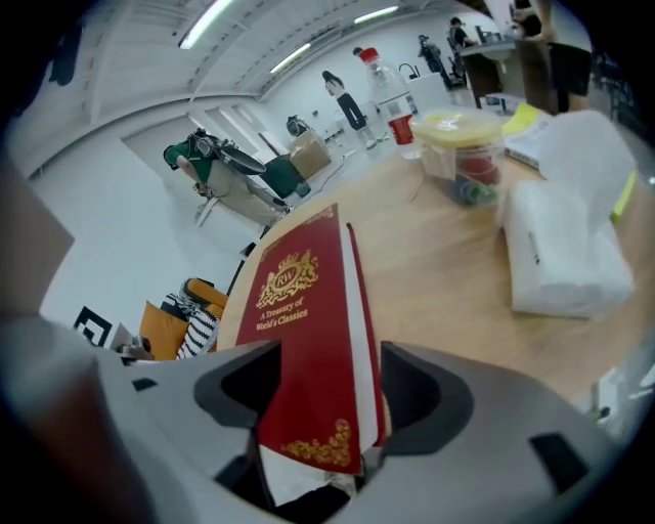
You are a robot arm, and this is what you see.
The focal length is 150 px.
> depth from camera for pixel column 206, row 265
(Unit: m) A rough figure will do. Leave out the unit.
1.41
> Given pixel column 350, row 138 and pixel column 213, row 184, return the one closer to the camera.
pixel column 213, row 184
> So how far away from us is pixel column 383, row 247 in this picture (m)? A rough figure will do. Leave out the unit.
0.19
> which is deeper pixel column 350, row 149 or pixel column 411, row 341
pixel column 350, row 149
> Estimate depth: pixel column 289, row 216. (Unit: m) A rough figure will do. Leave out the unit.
0.46
